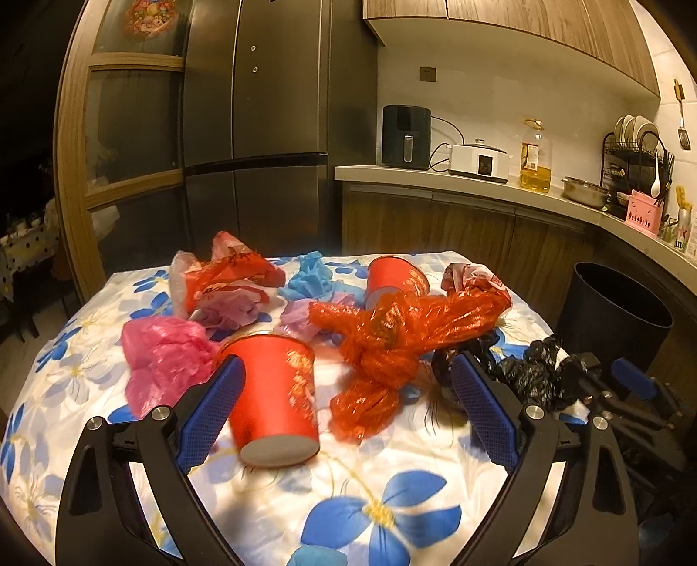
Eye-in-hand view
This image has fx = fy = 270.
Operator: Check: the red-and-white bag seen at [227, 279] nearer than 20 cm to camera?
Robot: no
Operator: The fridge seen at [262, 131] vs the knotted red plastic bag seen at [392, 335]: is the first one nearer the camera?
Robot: no
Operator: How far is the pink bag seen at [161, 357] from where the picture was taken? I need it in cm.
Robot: approximately 15.3 cm
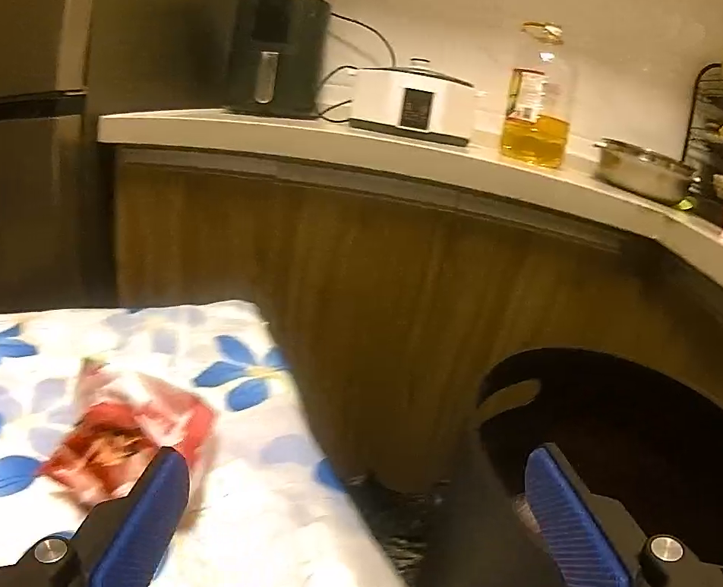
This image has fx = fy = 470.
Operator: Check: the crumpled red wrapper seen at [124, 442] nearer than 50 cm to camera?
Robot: yes
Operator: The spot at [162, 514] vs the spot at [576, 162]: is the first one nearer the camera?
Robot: yes
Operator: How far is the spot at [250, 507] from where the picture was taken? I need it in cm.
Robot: approximately 22.9 cm
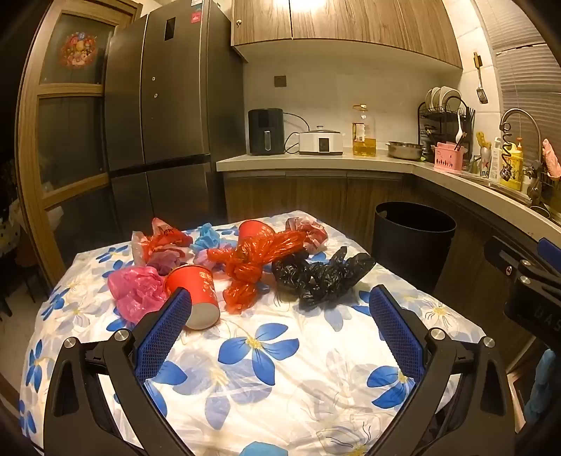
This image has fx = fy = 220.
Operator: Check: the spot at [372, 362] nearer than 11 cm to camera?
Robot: no
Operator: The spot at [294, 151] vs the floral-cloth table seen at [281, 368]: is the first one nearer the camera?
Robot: no
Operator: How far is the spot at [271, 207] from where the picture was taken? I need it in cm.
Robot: approximately 109.1 cm
